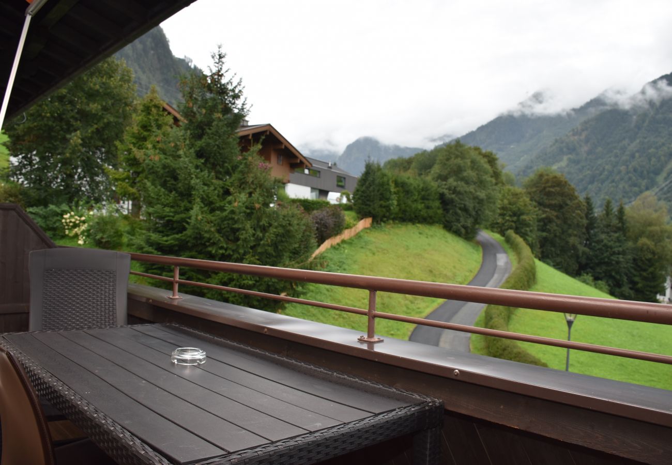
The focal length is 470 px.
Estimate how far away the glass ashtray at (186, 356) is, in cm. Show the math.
Edge pixels: (170, 356), (206, 356)
Actual span ≈ 13.4 cm
Span in pixels = 206 - 170 = 36 px
Depth = focal length * actual span / span in pixels = 470 * 13.4 / 36 = 174.9 cm
